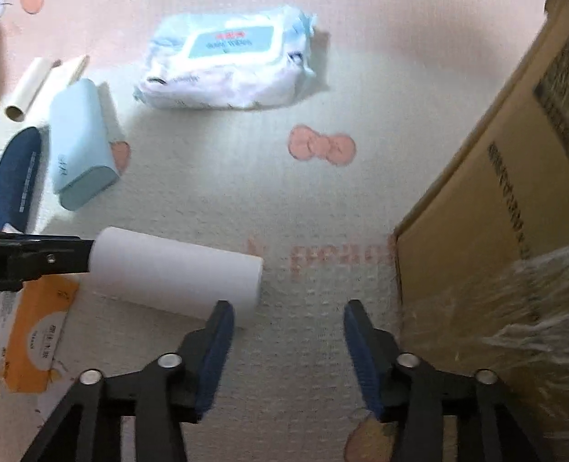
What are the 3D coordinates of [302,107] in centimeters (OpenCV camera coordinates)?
(1.6, -10.8, 22.9)

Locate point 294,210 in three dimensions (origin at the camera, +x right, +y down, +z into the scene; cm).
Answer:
(0.7, -1.5, 19.9)

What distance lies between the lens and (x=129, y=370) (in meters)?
0.161

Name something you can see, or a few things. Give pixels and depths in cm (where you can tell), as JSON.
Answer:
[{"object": "box", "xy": [512, 154]}, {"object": "roll", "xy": [176, 272], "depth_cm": 14.4}, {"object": "thin paper tube", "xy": [28, 88]}]

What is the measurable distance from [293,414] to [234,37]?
299mm

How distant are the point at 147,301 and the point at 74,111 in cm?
21.8

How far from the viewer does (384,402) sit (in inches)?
2.52

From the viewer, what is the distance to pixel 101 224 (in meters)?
0.201

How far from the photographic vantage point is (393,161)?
0.209 metres

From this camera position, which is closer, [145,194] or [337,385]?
[337,385]

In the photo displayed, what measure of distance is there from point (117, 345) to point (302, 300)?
0.142 meters

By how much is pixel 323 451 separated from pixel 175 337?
4.98 inches

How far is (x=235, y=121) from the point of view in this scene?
228 mm

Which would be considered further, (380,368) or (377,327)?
(377,327)

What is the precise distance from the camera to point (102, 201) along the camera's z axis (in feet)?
0.686

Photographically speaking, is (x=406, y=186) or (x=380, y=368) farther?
(x=406, y=186)

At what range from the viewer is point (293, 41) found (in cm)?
19.7

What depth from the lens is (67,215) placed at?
0.676 ft
